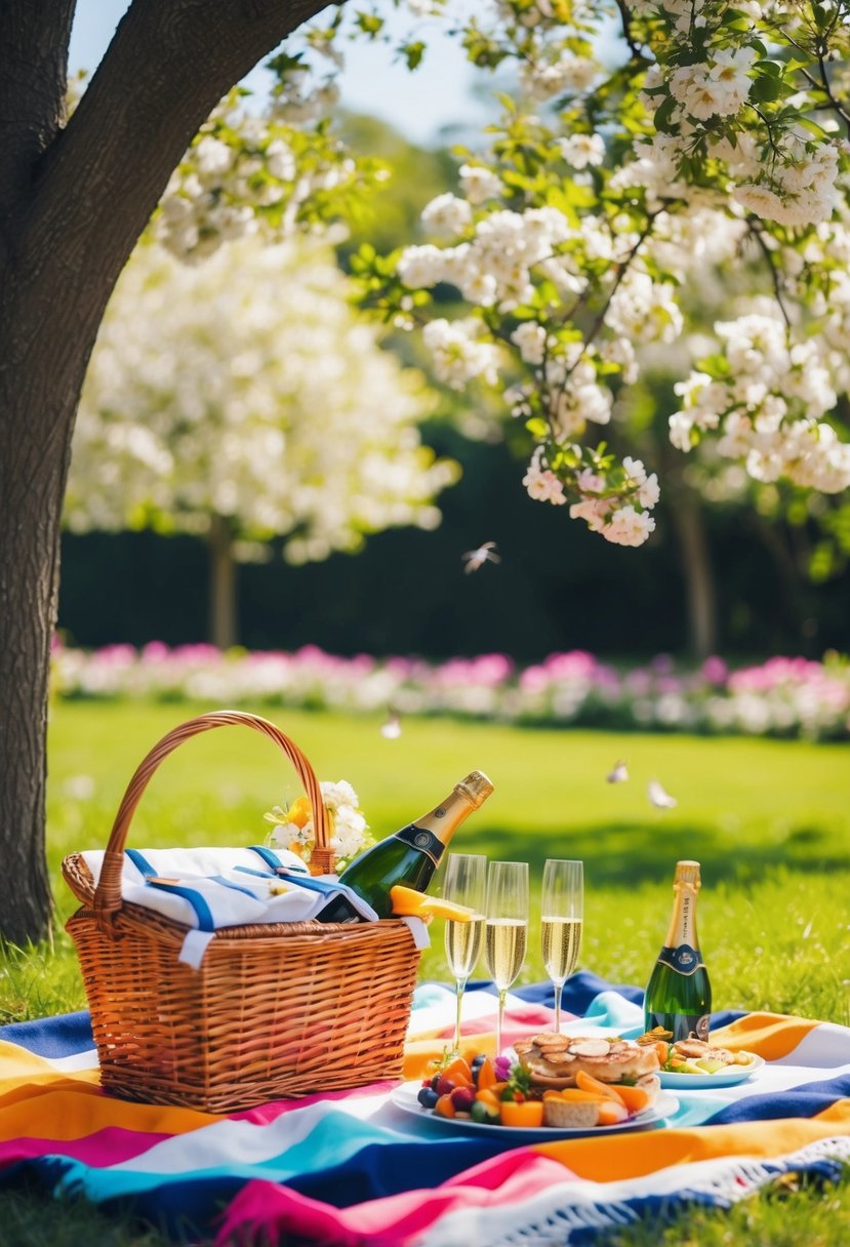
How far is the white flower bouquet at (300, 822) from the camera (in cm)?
327.5
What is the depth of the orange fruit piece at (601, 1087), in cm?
253.1
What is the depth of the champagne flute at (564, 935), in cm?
273.0
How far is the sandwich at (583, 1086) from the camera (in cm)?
256.8
